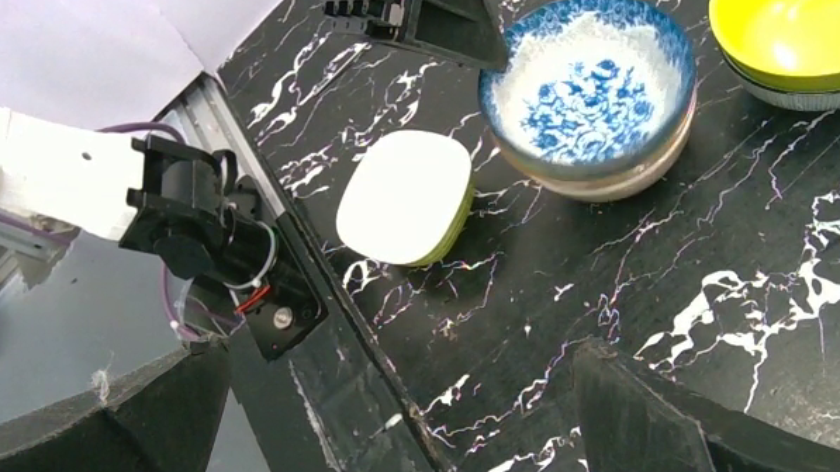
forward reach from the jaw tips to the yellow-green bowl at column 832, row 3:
26.2 cm
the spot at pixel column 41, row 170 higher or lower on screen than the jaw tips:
higher
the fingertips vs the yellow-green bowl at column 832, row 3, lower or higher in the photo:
lower
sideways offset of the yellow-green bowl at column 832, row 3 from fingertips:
right 24.6 cm
